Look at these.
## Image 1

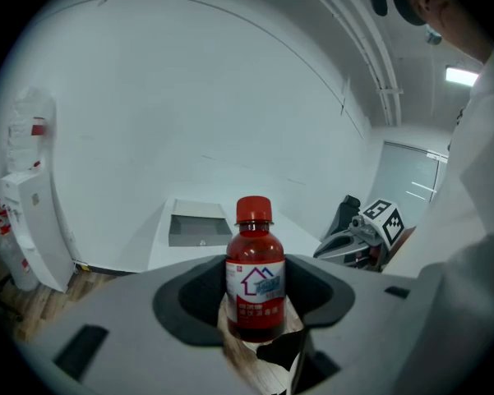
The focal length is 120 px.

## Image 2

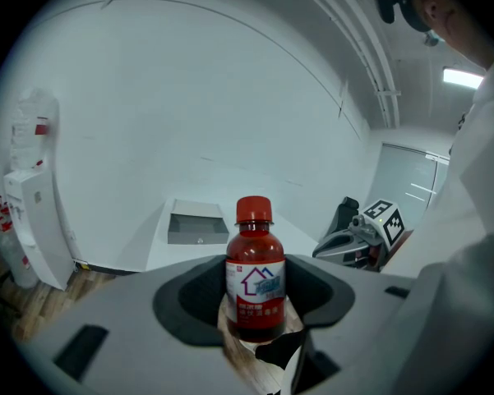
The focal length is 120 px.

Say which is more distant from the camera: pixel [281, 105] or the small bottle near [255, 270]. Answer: pixel [281, 105]
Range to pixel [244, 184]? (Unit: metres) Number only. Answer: 0.859
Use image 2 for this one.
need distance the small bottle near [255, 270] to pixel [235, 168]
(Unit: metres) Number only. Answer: 0.758
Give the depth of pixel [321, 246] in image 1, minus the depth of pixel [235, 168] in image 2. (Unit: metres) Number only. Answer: -0.564
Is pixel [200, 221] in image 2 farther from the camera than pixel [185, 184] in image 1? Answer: No.
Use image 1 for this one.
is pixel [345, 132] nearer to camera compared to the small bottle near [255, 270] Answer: No.
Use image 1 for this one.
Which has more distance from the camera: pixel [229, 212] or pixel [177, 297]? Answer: pixel [229, 212]
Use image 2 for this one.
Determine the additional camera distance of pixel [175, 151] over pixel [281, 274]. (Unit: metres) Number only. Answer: 0.525
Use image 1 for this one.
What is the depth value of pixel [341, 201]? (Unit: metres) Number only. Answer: 1.613
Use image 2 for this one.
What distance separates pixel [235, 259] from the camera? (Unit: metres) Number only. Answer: 0.080
